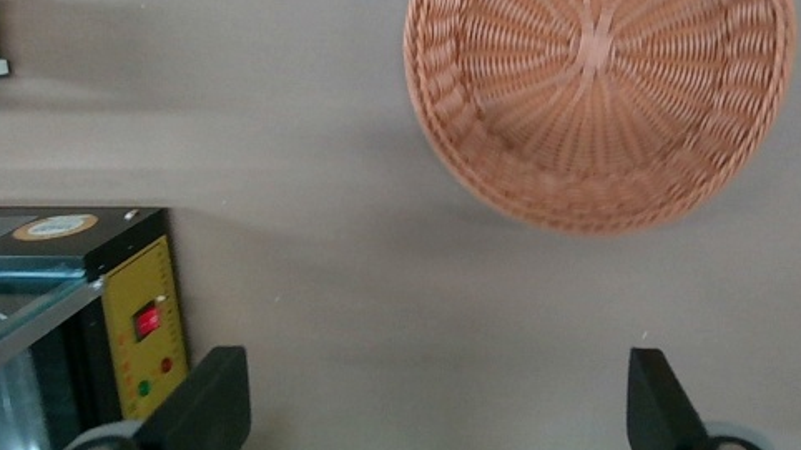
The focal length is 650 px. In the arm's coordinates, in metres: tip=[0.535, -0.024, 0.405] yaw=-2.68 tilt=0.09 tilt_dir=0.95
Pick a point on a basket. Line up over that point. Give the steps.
Basket: at (599, 58)
Spot straight below the gripper: (509, 118)
Gap right in the image: about 0.074 m
Gap up in the image: about 0.049 m
Image right, in the arm's axes = (cos(yaw), sin(yaw)) = (cos(-2.68), sin(-2.68)) = (-0.895, -0.445)
Image up, in the arm's axes = (-sin(yaw), cos(yaw)) = (0.445, -0.895)
Move = gap right * image right + gap up * image up = 0.074 * (-0.895, -0.445) + 0.049 * (0.445, -0.895) = (-0.044, -0.077) m
Goal = tip + move = (0.535, -0.024) + (-0.044, -0.077) = (0.491, -0.101) m
Length of the move = sqrt((-0.044)^2 + (-0.077)^2) = 0.089 m
Lined up before the move (within 0.02 m)? 0.089 >= 0.02, so no
